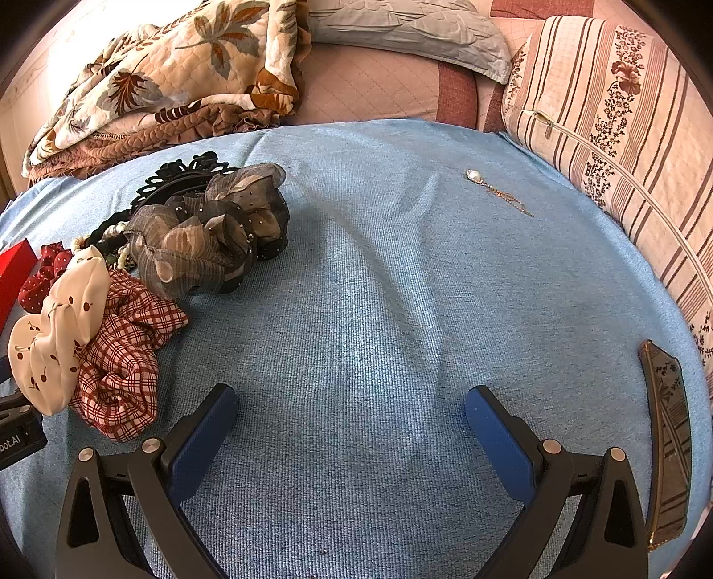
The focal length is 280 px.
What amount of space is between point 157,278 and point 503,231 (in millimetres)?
231

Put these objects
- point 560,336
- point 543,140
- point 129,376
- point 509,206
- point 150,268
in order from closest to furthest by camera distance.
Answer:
1. point 129,376
2. point 150,268
3. point 560,336
4. point 509,206
5. point 543,140

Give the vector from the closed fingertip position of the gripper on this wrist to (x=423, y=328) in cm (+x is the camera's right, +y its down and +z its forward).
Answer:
(3.3, -2.6, 0.0)

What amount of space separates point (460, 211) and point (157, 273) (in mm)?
211

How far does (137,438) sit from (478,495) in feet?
0.48

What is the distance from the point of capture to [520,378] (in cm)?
11.2

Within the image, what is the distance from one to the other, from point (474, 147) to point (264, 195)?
0.34 m

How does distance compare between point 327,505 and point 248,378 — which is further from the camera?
point 248,378

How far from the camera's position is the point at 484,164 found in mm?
280

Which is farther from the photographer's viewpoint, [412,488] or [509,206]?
[509,206]

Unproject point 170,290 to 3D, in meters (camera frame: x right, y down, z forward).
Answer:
(-0.082, -0.008, 0.104)

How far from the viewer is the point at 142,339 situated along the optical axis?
0.10 metres

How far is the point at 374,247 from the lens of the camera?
0.17 m

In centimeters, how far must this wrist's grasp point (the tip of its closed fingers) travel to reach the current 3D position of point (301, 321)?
3.9

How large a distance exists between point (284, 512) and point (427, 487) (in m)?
0.05

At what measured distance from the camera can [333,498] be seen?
3.21 inches

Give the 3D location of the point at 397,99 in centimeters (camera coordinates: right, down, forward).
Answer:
(8.1, -36.6, 37.5)

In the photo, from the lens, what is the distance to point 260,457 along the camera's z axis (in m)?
0.09

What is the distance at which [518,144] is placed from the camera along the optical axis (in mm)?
376

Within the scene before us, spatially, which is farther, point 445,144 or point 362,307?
point 445,144

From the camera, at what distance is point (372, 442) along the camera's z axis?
0.314 ft

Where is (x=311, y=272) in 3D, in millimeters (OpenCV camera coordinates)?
(-23, -20, 151)

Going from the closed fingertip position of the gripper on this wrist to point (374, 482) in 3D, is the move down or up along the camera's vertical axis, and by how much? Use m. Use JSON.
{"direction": "down", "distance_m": 0.028}

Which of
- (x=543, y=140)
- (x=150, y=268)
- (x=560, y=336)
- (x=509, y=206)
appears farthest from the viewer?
(x=543, y=140)

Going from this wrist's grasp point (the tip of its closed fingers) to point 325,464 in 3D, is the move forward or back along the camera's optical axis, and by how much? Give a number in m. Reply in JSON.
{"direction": "back", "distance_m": 0.039}

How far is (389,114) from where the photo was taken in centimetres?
39.5
